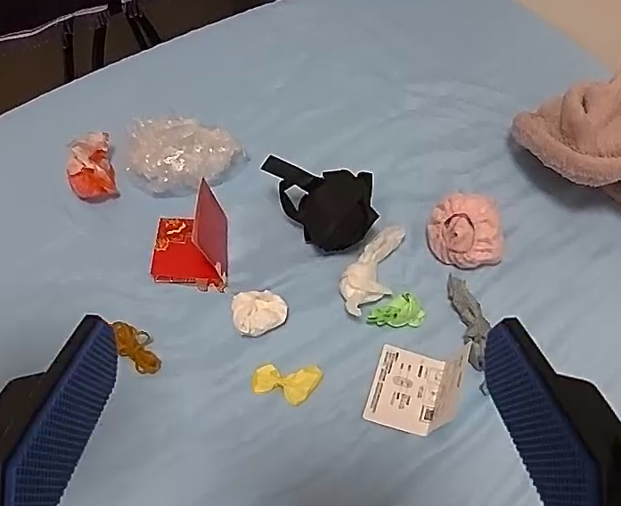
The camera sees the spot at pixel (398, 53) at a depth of 84.5 cm.
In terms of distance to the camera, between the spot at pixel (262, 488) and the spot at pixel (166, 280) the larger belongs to the spot at pixel (166, 280).
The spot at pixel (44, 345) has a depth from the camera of 54.9 cm.
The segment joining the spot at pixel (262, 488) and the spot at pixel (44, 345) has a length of 28.0 cm.
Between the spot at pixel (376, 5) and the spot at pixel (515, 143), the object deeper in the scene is the spot at pixel (376, 5).
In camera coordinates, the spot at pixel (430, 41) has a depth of 86.9 cm.
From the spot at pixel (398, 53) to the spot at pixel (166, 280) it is 53.1 cm.
